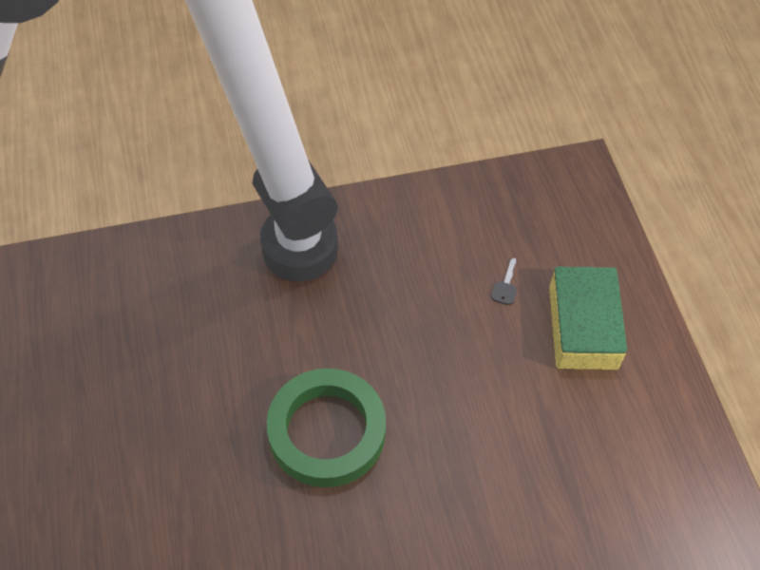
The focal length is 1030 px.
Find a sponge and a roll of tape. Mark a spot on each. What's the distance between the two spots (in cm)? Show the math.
Sponge: at (587, 318), depth ≈ 101.0 cm
Roll of tape: at (319, 388), depth ≈ 99.0 cm
Gap across the image ≈ 26.9 cm
Depth gap = 101.0 − 99.0 = 2.0 cm
Distance = √(gap across the image² + depth gap²) = √(26.9² + 2.0²) = 27.0 cm
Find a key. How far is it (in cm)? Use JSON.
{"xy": [505, 288], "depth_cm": 107.0}
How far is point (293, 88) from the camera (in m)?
2.137
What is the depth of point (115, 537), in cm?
93.1
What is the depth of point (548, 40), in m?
2.218
